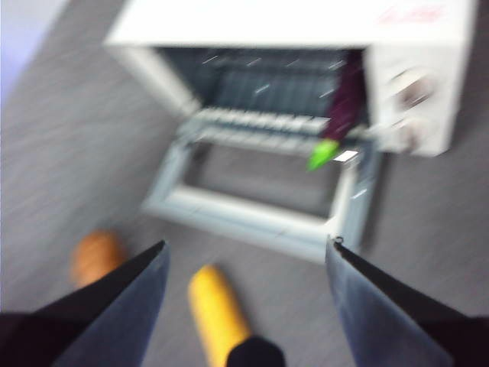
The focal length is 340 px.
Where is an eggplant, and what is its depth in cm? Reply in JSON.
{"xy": [343, 107], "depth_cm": 36.5}
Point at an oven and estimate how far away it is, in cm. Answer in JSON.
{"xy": [306, 23], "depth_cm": 30.4}
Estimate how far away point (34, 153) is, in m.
0.695
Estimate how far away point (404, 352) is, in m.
0.081
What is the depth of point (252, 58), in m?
0.537
